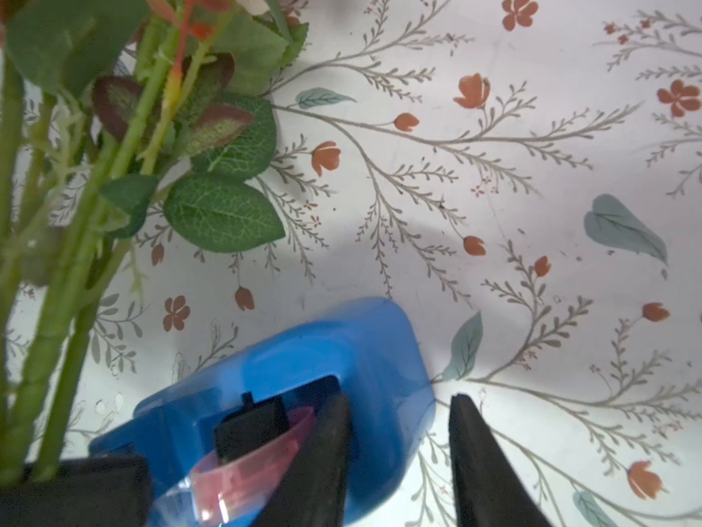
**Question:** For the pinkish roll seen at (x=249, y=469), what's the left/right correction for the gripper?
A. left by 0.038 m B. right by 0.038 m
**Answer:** A

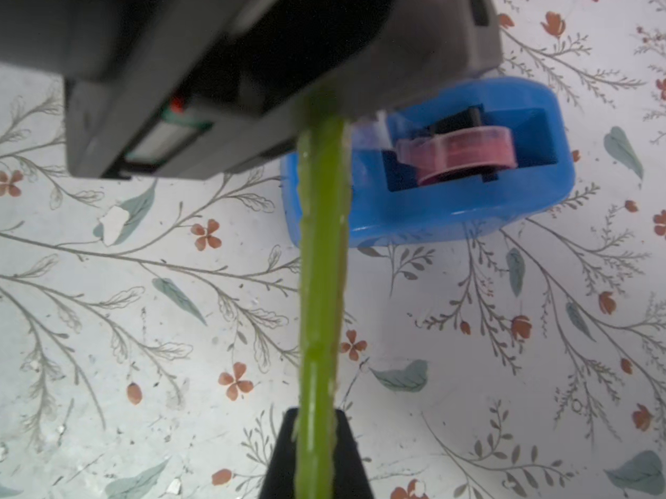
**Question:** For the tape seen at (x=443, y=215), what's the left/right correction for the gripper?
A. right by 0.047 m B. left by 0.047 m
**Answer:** A

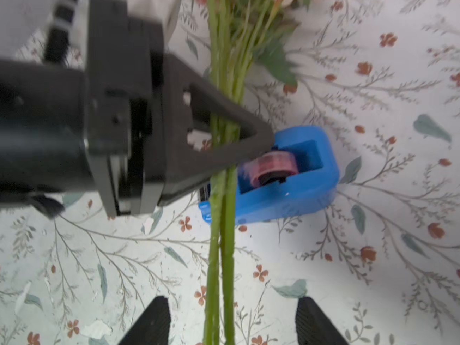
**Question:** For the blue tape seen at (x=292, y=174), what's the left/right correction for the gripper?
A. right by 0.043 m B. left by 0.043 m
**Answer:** A

